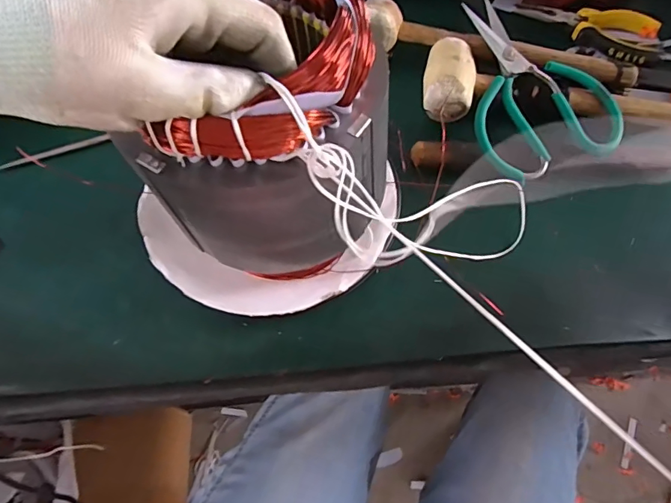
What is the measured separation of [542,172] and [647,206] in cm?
9.5

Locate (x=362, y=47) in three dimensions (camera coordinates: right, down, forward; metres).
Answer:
(0.015, -0.104, 0.245)

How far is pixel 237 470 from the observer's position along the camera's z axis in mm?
508

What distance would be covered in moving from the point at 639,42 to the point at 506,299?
33.9cm

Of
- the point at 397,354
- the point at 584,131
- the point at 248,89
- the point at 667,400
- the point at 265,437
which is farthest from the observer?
the point at 667,400

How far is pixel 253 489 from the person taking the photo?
0.478 m

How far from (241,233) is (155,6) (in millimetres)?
126

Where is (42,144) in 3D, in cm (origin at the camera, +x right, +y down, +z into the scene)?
(-25.4, -9.3, 45.3)

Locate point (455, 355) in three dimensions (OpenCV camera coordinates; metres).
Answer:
(0.087, 0.074, 0.329)

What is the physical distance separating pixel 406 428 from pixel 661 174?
0.811m

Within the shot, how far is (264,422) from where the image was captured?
0.542 m

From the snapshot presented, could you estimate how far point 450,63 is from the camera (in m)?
0.401

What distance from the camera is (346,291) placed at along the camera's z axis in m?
0.356

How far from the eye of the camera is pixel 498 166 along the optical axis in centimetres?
38.3

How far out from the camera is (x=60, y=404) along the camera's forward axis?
0.356 m

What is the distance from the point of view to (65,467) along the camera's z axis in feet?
1.990

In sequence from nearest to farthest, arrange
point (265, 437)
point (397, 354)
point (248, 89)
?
1. point (248, 89)
2. point (397, 354)
3. point (265, 437)

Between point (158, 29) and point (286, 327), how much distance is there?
21.3cm

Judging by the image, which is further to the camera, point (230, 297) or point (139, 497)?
point (139, 497)

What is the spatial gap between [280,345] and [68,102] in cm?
20.6

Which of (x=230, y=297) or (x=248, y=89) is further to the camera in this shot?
(x=230, y=297)

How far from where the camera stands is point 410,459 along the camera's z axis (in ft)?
3.281

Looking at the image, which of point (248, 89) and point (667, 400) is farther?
point (667, 400)
